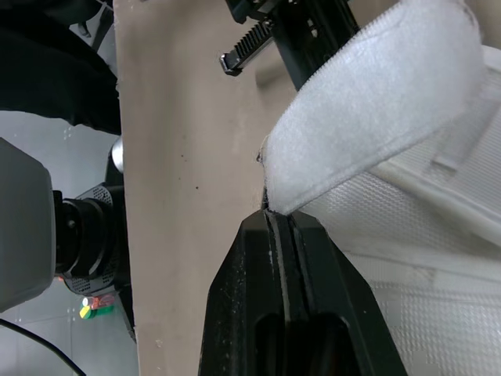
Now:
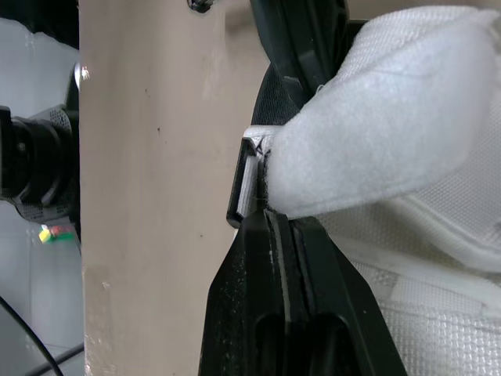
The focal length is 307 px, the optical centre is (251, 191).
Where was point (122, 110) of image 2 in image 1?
[164, 173]
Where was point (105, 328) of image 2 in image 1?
out of view
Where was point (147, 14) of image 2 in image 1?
[179, 89]
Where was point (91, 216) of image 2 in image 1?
[142, 274]
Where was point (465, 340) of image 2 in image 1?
out of view
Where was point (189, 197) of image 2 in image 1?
hidden
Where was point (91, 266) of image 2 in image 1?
[143, 325]
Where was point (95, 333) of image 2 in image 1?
out of view
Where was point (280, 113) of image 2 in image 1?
hidden
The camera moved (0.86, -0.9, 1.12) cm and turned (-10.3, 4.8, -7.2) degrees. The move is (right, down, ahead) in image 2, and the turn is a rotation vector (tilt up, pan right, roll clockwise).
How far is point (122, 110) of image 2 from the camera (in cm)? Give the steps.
In image 1: (164, 173)
Lens distortion: small
With the camera's turn undone = (164, 173) rotated by (10.3, -4.8, 7.2) degrees = (139, 102)
Disparity in x = 139 - 122 = 17 px
Pixels from centre = 139 - 251 = -112 px
Depth = (focal length * move right - pixels from centre * move ahead) / disparity = (307 * 0.86 - (-112) * 1.12) / 17 = (264.02 - (-125.44)) / 17 = 389.46 / 17 = 22.9 cm
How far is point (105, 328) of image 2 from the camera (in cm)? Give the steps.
In image 1: out of view, so can't triangulate
Depth by eye: about 23.2 cm
